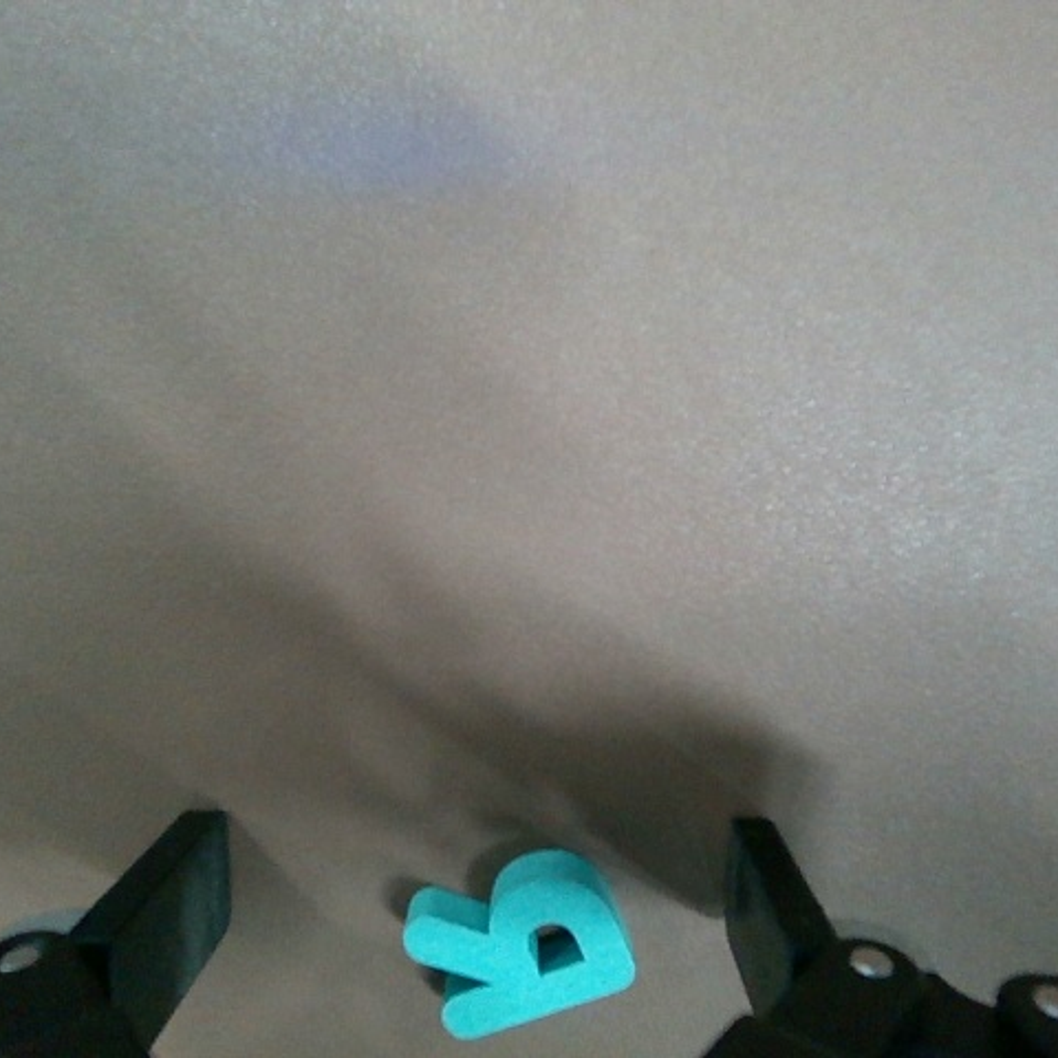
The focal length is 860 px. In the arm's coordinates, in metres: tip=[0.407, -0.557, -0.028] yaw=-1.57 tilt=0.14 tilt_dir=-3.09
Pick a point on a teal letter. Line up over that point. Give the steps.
Teal letter: at (523, 944)
Spot straight below the gripper: (482, 861)
Error right in the image: about 0.009 m
Error up in the image: about 0.002 m
Image right, in the arm's axes = (cos(yaw), sin(yaw)) = (cos(-1.57), sin(-1.57)) = (0.001, -1.000)
Image up, in the arm's axes = (-sin(yaw), cos(yaw)) = (1.000, 0.001)
Move = error right * image right + error up * image up = 0.009 * (0.001, -1.000) + 0.002 * (1.000, 0.001) = (0.002, -0.009) m
New position = tip + move = (0.407, -0.557) + (0.002, -0.009) = (0.409, -0.566) m
Distance to move = sqrt(0.002^2 + (-0.009)^2) = 0.009 m
Lined up before moving (within 0.02 m)? 0.009 < 0.02, so yes
